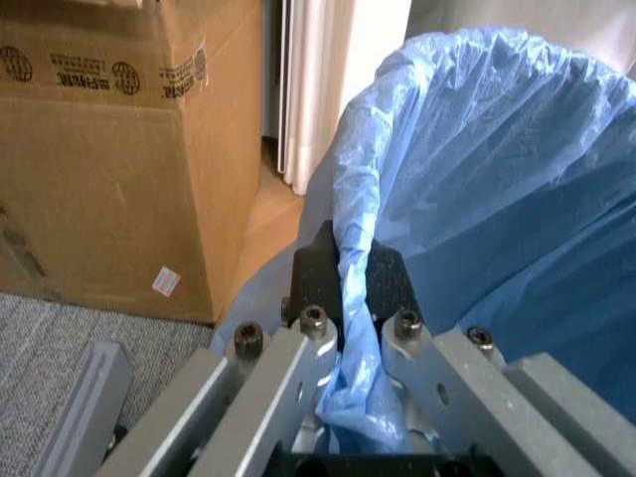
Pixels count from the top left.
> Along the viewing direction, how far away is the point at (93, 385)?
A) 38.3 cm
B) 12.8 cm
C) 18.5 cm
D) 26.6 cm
A
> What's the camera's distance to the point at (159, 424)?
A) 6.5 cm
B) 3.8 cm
A
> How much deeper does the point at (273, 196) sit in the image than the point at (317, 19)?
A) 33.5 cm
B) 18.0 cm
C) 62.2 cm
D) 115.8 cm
B
